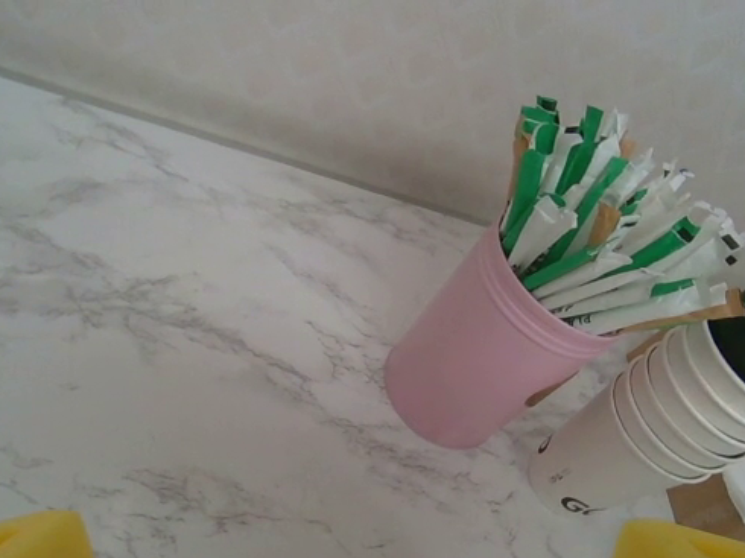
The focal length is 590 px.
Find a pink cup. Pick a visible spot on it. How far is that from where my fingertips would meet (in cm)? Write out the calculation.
Where the fingertips would meet: at (352, 549), depth ~ 9.5 cm
Pink cup: at (470, 358), depth ~ 38.9 cm
Forward = object depth - fingertip depth = 38.9 - 9.5 = 29.4 cm
Right of the fingertips ~ 8.1 cm
Down from the fingertips ~ -3.3 cm
Total distance = sqrt(forward**2 + right**2 + down**2) = sqrt(29.4**2 + 8.1**2 + (-3.3)**2) = 30.7 cm
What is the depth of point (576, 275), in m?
0.311
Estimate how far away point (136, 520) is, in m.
0.341
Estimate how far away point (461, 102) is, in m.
0.548
